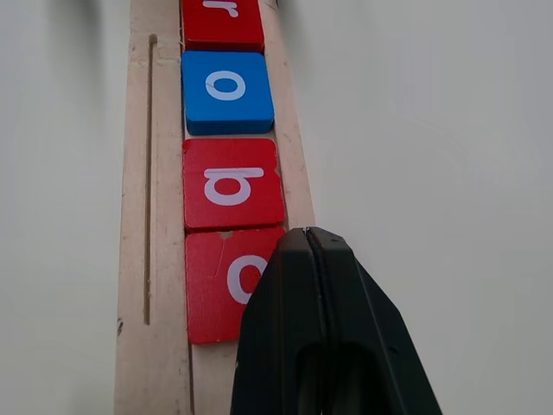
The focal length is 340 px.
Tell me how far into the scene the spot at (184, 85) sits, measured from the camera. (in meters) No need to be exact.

The depth is 0.12 meters.

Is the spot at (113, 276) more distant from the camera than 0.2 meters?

No

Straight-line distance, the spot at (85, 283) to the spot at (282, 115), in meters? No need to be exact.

Roughly 0.09 meters.

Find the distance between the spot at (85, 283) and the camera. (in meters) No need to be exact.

The spot at (85, 283) sits about 0.10 meters away.

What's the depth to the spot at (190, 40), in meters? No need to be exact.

Its depth is about 0.13 meters.

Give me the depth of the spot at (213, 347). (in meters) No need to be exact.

Approximately 0.09 meters.

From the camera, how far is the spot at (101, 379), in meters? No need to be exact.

About 0.09 meters from the camera.

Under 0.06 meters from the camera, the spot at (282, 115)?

No

